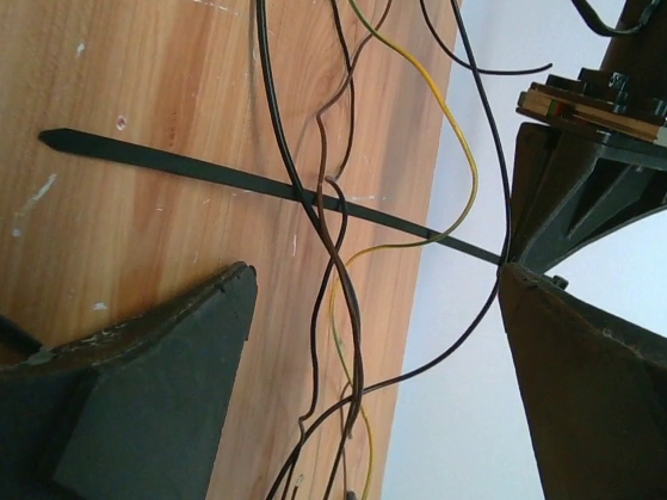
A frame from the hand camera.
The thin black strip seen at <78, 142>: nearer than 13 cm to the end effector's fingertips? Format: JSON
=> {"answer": true}
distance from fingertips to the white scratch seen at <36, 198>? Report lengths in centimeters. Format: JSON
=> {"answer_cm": 8.9}
